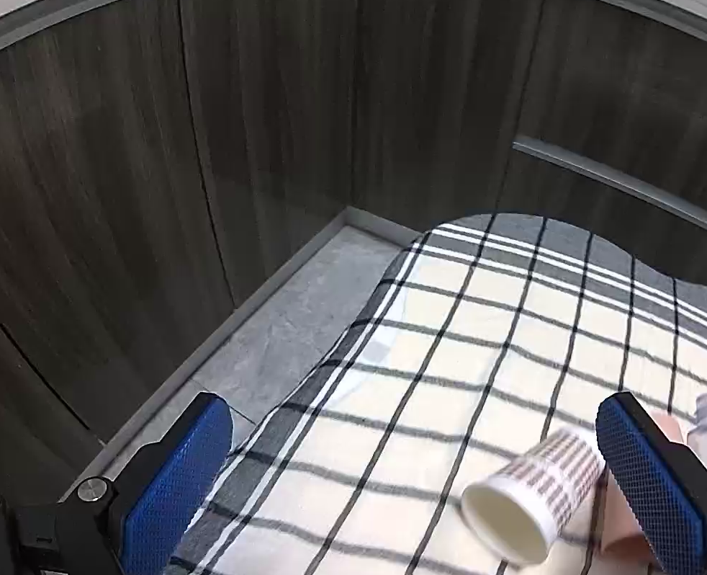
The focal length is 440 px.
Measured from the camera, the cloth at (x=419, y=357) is 15 inches away.
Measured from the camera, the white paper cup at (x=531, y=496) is 9 inches away.
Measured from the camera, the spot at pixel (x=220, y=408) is 4 inches away.
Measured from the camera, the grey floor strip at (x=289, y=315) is 42 inches away.
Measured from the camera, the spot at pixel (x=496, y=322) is 16 inches away.
